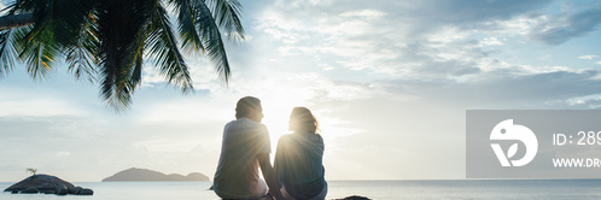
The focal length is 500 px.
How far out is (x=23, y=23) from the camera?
12.2m

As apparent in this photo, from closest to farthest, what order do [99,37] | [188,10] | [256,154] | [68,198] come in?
1. [256,154]
2. [188,10]
3. [99,37]
4. [68,198]

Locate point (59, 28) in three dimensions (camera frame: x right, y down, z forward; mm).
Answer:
(-5732, -1708, 11672)

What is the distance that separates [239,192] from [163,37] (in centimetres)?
917

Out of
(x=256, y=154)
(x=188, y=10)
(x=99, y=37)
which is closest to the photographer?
(x=256, y=154)

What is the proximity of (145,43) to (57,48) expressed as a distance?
3.16 meters

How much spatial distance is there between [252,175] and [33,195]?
7936 centimetres

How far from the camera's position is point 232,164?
644cm

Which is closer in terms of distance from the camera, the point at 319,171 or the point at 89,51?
the point at 319,171

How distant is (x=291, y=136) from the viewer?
643 cm

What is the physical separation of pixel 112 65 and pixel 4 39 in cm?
379

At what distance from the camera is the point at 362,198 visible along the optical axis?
708 centimetres

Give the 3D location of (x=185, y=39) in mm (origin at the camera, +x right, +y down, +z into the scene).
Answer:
(-2991, -1577, 12867)

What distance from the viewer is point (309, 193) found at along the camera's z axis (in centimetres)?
639

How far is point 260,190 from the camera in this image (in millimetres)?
6584

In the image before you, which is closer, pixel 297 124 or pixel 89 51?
pixel 297 124

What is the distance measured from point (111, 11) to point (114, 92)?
3.88 meters

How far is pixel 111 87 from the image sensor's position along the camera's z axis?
17071 mm

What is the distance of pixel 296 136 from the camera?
20.9ft

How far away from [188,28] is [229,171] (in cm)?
715

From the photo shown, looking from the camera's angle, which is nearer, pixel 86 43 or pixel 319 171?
pixel 319 171

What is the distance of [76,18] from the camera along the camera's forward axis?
39.9 feet

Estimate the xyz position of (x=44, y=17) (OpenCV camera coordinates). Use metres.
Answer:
(-6.28, -2.03, 12.00)
